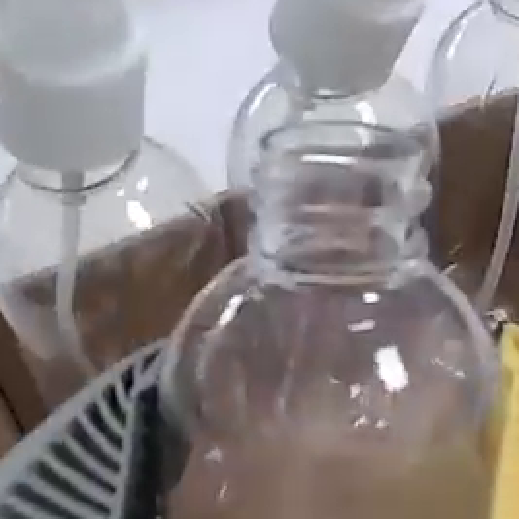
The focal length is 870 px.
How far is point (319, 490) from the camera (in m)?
0.10
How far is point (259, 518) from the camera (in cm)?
10.1
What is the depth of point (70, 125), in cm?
12.8
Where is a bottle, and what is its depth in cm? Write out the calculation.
Pixel: (329, 376)
Endpoints: (160, 392), (494, 392)
Span in pixels = 494 - 160 = 334 px
Real span ~ 4.1 cm
Depth = focal length * real span / span in pixels = 870 * 4.1 / 334 = 10.7 cm
